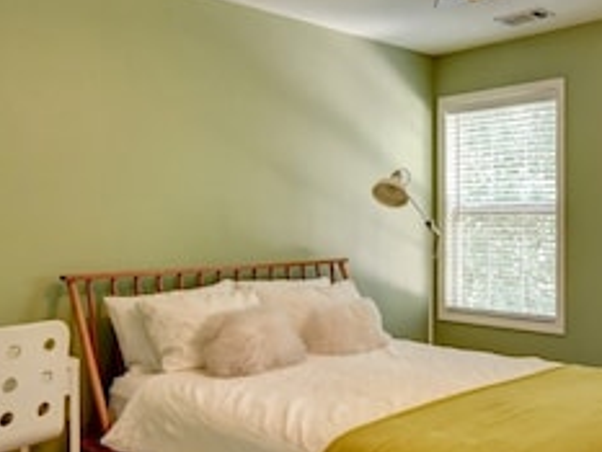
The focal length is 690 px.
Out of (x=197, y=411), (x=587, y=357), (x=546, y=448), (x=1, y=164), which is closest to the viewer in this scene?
(x=546, y=448)

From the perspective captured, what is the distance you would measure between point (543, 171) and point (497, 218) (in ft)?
1.64

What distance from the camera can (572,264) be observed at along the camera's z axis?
4.47m

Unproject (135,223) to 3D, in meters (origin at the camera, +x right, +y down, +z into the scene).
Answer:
(-0.87, -0.02, 3.69)

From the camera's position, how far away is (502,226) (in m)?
4.91

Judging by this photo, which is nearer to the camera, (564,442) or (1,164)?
(564,442)

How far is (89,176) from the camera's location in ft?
11.5

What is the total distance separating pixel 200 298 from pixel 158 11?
158cm

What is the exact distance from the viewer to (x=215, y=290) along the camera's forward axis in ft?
11.5

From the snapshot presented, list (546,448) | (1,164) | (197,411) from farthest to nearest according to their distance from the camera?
(1,164)
(197,411)
(546,448)

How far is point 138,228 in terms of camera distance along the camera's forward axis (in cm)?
370

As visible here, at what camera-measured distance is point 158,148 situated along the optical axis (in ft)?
12.4

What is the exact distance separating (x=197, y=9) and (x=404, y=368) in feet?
7.52

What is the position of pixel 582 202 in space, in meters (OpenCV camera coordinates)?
(1.84, -0.16, 4.40)

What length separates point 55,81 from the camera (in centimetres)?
339

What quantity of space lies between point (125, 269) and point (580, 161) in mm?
2913

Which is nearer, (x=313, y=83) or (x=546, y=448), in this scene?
(x=546, y=448)

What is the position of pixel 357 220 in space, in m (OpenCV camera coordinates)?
(0.41, -0.04, 4.76)

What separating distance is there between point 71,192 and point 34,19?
33.2 inches

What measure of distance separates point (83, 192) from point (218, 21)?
1.28m

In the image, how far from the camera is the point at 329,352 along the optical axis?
3372 millimetres

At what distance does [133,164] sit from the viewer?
3.67 metres
